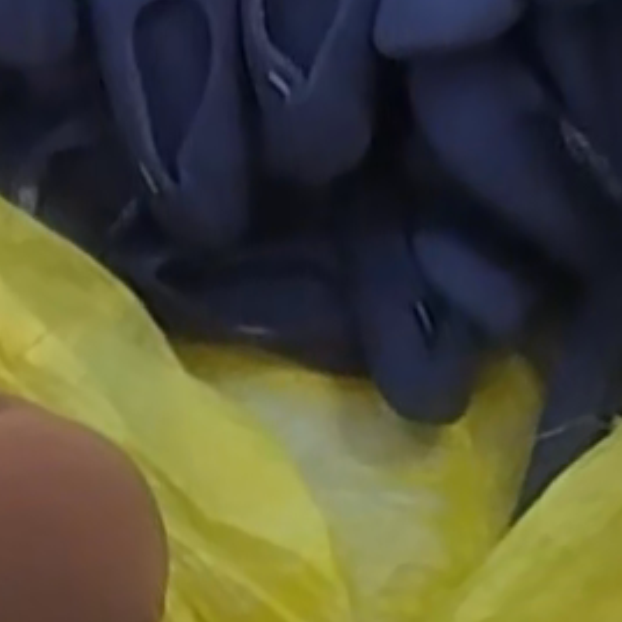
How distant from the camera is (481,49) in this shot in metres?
0.865

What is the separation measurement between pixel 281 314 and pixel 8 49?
0.270m

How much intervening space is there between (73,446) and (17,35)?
1.705 ft

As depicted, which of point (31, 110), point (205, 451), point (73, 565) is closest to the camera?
point (73, 565)

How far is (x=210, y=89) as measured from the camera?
899 millimetres

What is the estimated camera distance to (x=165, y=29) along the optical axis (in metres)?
0.906

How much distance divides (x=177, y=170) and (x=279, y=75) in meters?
0.093

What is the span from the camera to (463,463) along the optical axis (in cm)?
92.1

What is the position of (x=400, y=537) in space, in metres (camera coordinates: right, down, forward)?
(0.058, 0.150, 0.885)

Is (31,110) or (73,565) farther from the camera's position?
(31,110)

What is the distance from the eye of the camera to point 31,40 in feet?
2.815

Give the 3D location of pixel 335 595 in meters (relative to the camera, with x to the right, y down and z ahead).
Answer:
(0.012, 0.152, 0.709)

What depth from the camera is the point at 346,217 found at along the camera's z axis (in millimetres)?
925

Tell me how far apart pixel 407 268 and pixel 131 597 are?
0.565 metres

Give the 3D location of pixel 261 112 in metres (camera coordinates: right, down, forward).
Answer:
(-0.034, -0.134, 0.876)

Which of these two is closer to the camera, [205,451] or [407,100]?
[205,451]

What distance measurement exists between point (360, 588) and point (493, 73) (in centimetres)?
35.0

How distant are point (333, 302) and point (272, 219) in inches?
3.05

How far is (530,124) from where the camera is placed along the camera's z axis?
2.997 ft

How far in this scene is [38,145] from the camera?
3.042 ft

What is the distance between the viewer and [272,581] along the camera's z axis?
0.705 m

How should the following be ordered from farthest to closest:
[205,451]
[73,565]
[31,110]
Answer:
[31,110], [205,451], [73,565]
